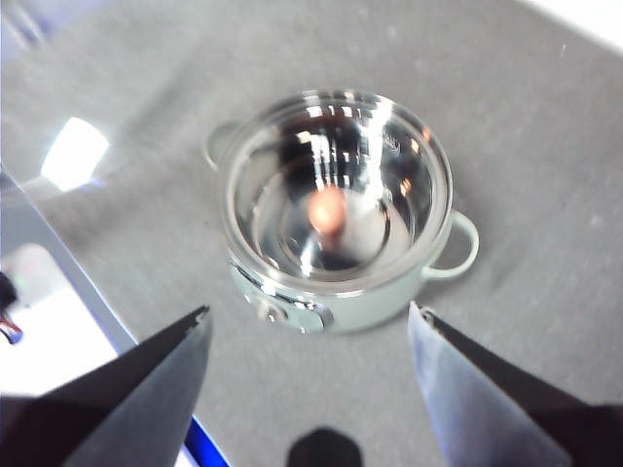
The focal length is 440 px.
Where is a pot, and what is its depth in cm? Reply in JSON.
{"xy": [342, 283], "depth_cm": 39.2}
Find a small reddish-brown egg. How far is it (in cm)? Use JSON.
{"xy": [327, 212], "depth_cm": 47.5}
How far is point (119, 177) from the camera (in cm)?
61.1
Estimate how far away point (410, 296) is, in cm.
46.3
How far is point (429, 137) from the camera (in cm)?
43.8
